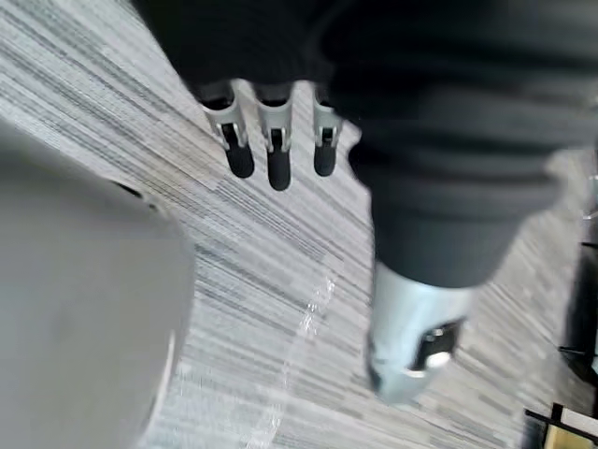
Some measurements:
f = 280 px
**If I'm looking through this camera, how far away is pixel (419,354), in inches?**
It's about 4.1 in away.

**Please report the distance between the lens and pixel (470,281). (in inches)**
Approximately 2.9 in.

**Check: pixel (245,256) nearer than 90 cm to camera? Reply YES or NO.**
YES

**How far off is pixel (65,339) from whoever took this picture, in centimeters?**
Maybe 12.4 cm.

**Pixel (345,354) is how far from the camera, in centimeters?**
Looks like 73.6 cm.

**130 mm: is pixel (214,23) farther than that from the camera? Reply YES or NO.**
NO

